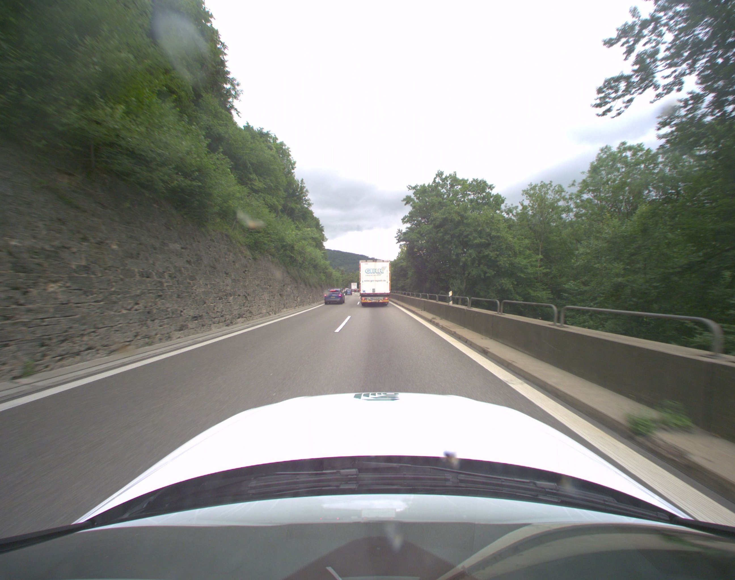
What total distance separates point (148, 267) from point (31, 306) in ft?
10.0

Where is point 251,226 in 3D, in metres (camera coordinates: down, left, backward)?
(-3.62, 7.17, -16.28)

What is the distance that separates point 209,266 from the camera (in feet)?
36.1

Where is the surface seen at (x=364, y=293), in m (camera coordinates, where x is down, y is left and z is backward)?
(0.40, 0.62, -22.22)

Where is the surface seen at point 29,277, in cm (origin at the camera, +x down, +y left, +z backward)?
(-20, 640, -514)

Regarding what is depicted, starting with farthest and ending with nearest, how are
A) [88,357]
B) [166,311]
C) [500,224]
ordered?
[500,224] → [166,311] → [88,357]

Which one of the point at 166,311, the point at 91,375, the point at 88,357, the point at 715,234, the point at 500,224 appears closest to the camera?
the point at 91,375

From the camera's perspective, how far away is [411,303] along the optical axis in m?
22.9

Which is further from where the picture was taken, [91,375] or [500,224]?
[500,224]

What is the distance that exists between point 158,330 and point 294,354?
4338 millimetres

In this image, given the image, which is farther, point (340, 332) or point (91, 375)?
point (340, 332)

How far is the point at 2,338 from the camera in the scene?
453 cm

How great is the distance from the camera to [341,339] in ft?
27.7

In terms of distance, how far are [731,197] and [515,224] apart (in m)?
23.1

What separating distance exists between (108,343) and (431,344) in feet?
25.4

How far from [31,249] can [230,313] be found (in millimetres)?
6749

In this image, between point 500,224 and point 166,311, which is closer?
point 166,311

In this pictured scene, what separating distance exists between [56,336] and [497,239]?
25.2 metres

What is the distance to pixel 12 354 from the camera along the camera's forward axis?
15.1 feet

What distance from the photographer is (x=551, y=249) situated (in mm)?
36464

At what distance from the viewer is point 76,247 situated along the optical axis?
6.15 meters

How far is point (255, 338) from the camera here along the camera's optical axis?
8733 millimetres

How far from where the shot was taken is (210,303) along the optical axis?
34.7ft
